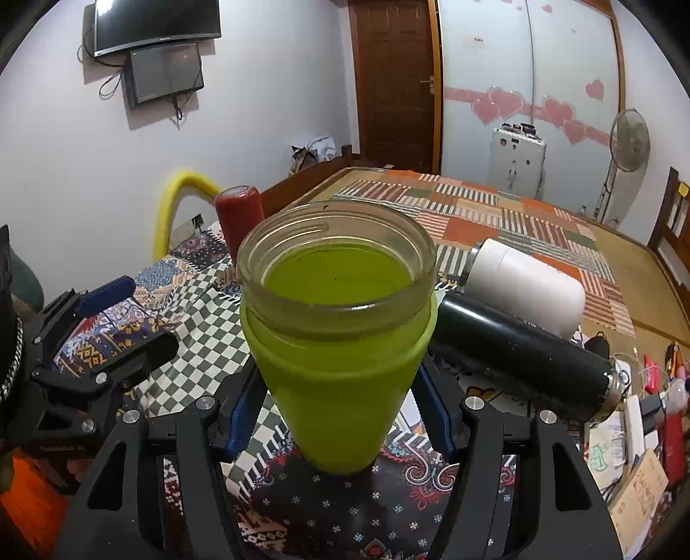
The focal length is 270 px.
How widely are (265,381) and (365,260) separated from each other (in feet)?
0.19

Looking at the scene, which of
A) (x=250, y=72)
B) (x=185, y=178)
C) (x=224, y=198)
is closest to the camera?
(x=224, y=198)

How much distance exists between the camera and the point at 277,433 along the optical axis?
195 millimetres

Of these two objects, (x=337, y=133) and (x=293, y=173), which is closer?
(x=293, y=173)

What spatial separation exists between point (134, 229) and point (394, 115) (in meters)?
2.48

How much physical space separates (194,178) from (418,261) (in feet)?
4.60

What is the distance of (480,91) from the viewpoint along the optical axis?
132.7 centimetres

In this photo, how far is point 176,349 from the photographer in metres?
0.12

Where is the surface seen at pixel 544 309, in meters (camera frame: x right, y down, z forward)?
(0.192, 0.023, 0.192)

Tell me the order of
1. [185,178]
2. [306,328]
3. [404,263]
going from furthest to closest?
[185,178]
[404,263]
[306,328]

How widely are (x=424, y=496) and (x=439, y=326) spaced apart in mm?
140

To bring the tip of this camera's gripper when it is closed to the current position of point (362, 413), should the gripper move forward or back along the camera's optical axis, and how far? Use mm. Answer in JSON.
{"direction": "back", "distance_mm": 43}

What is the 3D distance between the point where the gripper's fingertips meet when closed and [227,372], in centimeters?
17.3

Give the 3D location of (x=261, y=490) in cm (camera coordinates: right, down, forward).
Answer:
(-5.8, 15.8, 15.4)

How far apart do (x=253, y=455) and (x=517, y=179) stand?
1.84 meters

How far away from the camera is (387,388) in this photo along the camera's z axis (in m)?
0.08

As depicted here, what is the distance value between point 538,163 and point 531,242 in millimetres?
944

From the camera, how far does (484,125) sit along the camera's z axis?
1481 mm

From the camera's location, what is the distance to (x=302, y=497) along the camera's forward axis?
150 mm

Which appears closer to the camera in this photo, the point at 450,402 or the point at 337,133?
the point at 450,402

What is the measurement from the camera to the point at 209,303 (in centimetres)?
32.3

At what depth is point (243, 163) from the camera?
145.5 centimetres

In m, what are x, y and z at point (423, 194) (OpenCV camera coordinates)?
(0.356, -0.380, 1.023)

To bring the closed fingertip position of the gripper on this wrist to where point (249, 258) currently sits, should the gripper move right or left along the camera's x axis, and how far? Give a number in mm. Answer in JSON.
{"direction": "left", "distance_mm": 28}

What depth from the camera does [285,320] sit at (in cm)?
6.5

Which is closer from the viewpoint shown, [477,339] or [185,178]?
[477,339]

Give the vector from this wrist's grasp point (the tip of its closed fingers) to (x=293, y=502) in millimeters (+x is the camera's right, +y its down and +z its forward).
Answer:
(-34, 124, 18)
